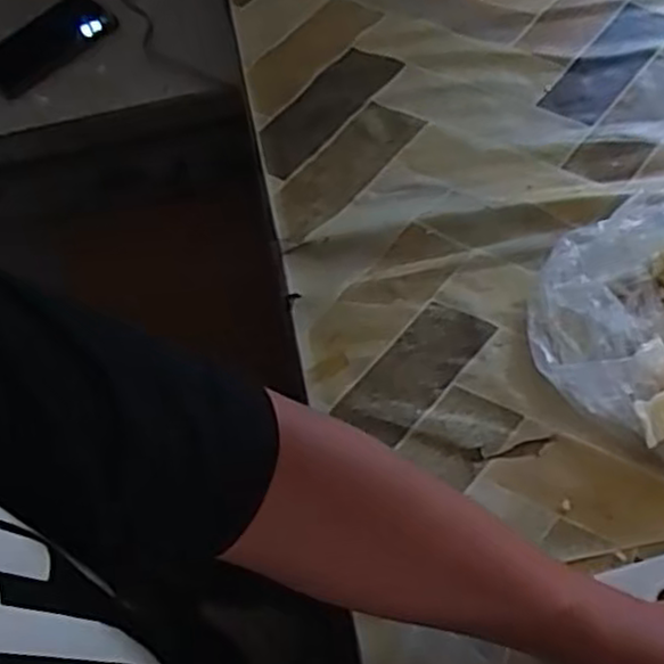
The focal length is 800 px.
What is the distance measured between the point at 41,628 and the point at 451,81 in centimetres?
53.7

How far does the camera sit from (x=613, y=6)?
28.07 inches

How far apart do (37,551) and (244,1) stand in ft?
1.934

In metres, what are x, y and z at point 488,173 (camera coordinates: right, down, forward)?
(0.123, -0.125, 0.627)

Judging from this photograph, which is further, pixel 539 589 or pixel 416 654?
pixel 416 654

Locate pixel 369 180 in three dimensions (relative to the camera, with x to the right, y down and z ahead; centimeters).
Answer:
(3.0, -11.8, 62.6)

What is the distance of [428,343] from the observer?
0.560m

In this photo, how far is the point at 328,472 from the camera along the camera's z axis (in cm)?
39.7

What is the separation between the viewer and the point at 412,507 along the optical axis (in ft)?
1.313

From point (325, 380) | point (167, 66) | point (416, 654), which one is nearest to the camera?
point (416, 654)

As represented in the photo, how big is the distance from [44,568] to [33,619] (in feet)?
0.063

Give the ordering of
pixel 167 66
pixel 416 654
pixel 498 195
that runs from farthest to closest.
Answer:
pixel 167 66 → pixel 498 195 → pixel 416 654

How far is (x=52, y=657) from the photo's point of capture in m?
0.303

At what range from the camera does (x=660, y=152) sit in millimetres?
625

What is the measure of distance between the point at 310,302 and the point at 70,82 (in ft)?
1.791

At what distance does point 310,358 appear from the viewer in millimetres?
562

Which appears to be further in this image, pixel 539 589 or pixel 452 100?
pixel 452 100

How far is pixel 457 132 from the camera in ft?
2.132

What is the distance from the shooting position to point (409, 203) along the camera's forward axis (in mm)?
610

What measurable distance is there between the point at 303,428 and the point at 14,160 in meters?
0.713

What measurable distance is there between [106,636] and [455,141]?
459 millimetres

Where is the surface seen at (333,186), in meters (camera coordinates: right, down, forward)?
(0.001, -0.114, 0.627)

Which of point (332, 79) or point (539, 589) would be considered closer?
point (539, 589)
